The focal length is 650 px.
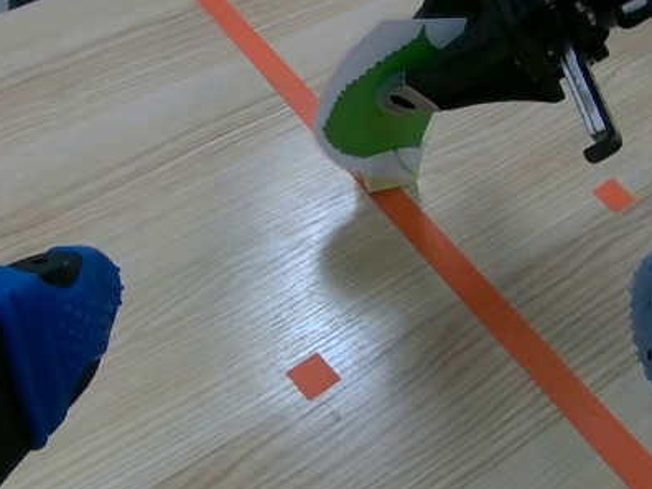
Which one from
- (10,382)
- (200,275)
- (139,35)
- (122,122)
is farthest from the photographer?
(139,35)

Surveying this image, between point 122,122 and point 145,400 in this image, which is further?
point 122,122

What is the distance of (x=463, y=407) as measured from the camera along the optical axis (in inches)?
12.48

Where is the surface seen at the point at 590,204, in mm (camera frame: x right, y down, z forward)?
(156, -23, 382)

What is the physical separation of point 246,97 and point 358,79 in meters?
0.140

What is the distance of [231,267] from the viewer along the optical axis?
0.364m

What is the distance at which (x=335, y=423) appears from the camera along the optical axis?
31.4 centimetres

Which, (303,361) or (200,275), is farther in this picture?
(200,275)

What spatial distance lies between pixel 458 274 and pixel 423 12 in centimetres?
14.0

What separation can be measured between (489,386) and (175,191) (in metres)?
0.214

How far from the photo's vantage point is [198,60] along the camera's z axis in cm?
45.9

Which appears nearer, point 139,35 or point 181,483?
point 181,483

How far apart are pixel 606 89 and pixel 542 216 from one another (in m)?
0.122

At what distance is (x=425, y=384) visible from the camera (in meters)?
0.324

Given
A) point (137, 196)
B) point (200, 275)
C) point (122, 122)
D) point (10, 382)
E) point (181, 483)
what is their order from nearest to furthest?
point (10, 382)
point (181, 483)
point (200, 275)
point (137, 196)
point (122, 122)

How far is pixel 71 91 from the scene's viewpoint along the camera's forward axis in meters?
0.445

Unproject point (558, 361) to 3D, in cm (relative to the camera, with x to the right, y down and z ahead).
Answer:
(11.9, 6.0, 32.9)

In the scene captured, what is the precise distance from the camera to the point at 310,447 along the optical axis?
0.308m

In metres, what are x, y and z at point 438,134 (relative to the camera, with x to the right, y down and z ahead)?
(0.072, -0.071, 0.416)

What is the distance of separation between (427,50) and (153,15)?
269 millimetres

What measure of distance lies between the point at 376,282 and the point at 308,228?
0.173ft

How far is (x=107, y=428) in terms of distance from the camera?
0.315 m

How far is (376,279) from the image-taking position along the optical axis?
358 mm
